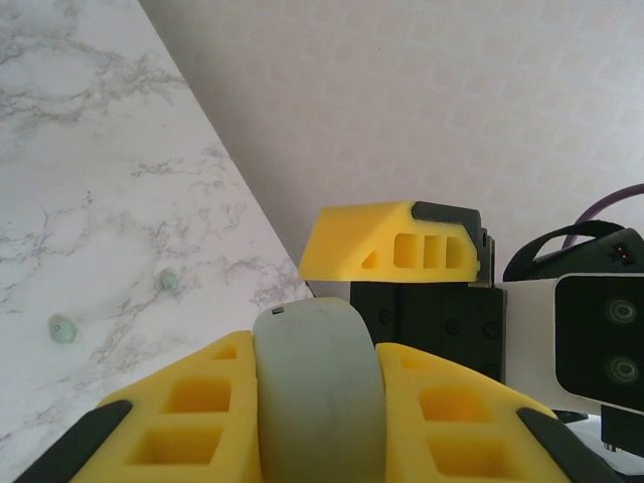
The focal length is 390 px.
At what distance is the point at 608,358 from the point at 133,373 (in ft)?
1.290

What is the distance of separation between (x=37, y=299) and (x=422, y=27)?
56.4 cm

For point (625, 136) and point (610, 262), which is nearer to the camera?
point (610, 262)

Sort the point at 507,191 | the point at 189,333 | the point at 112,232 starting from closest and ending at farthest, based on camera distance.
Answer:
the point at 112,232 < the point at 189,333 < the point at 507,191

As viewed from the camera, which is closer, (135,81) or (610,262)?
(610,262)

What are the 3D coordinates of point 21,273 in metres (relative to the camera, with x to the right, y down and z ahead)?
(-0.260, 0.028, 0.338)

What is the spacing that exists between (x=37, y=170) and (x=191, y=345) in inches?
9.50

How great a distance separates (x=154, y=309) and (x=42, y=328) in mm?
112

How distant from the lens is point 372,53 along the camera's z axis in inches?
22.88

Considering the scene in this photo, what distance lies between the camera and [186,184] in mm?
542

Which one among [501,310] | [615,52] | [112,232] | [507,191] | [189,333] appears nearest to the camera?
[501,310]

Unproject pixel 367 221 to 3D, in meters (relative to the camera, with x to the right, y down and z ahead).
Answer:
(0.015, -0.006, 0.120)

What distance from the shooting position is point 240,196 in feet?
2.084

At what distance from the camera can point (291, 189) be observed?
0.714 m

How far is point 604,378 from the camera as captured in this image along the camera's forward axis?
0.415 ft

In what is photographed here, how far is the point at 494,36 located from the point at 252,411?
1.980ft

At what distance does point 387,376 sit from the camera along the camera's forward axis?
0.076 meters

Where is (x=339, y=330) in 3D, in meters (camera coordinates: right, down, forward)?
(0.004, 0.019, 0.082)

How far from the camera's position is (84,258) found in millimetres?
387

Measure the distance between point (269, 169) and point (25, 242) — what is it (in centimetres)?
42.3

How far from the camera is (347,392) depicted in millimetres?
72

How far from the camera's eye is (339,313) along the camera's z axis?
0.087 m

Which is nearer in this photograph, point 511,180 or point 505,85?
point 505,85
